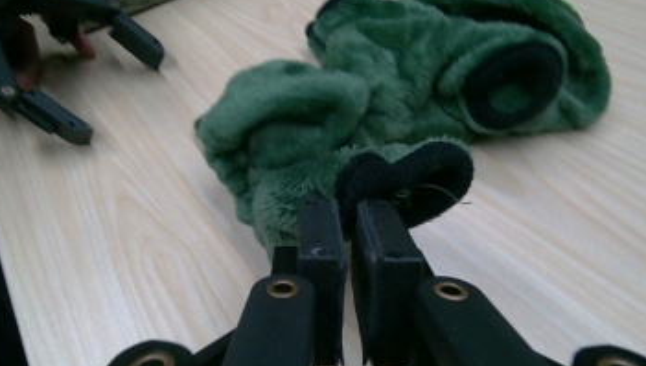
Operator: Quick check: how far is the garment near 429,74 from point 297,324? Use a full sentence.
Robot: A straight line from the garment near 429,74 to point 297,324 would be 7.0 inches long.
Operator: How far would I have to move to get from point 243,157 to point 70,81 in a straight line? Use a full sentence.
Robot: The distance separating point 243,157 and point 70,81 is roughly 8.0 inches.
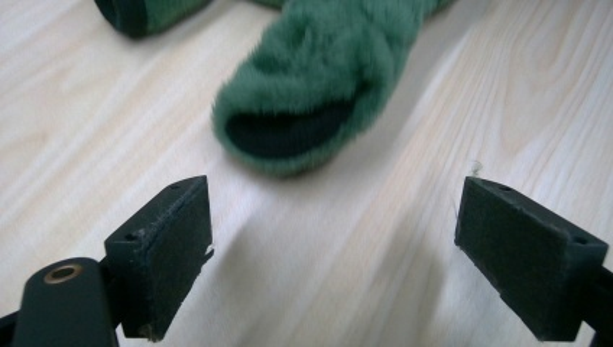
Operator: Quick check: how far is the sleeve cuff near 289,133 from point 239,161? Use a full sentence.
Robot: A straight line from the sleeve cuff near 289,133 to point 239,161 would be 1.2 inches long.
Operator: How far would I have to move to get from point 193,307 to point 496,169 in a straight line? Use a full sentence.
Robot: The distance separating point 193,307 and point 496,169 is roughly 4.9 inches.
